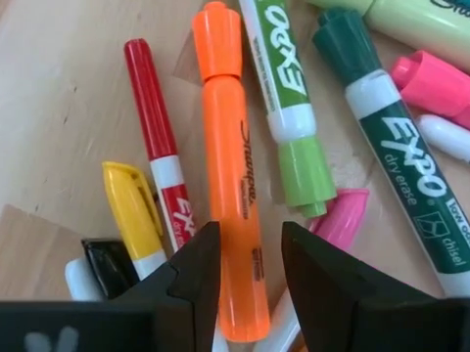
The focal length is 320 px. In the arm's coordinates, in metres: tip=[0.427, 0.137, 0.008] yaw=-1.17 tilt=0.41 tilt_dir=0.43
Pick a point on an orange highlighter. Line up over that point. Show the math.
Orange highlighter: at (244, 312)
Where the gripper would land: (250, 231)
Offset right in the picture ~ -0.002 m
Offset up in the picture ~ -0.027 m
Picture right, in the arm's axes = (cos(yaw), sin(yaw)) = (cos(-1.17), sin(-1.17)) = (0.390, -0.921)
Picture up, in the arm's axes = (-sin(yaw), cos(yaw)) = (0.921, 0.390)
Move = offset right * picture right + offset up * picture up = -0.002 * (0.390, -0.921) + (-0.027) * (0.921, 0.390) = (-0.026, -0.009) m
Target = tip + move = (0.427, 0.137) + (-0.026, -0.009) = (0.401, 0.128) m
Length of the move = sqrt((-0.026)**2 + (-0.009)**2) = 0.028 m
Lined up already (within 0.02 m)? 0.028 >= 0.02, so no
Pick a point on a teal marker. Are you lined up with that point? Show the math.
Teal marker: at (468, 275)
Where the gripper would land: (250, 231)
Offset right in the picture ~ 0.075 m
Offset up in the picture ~ -0.015 m
Picture right, in the arm's axes = (cos(yaw), sin(yaw)) = (cos(-1.17), sin(-1.17)) = (0.390, -0.921)
Picture up, in the arm's axes = (-sin(yaw), cos(yaw)) = (0.921, 0.390)
Move = offset right * picture right + offset up * picture up = 0.075 * (0.390, -0.921) + (-0.015) * (0.921, 0.390) = (0.015, -0.075) m
Target = tip + move = (0.427, 0.137) + (0.015, -0.075) = (0.442, 0.062) m
Length of the move = sqrt(0.015**2 + (-0.075)**2) = 0.076 m
Lined up (within 0.02 m)? 0.076 >= 0.02, so no
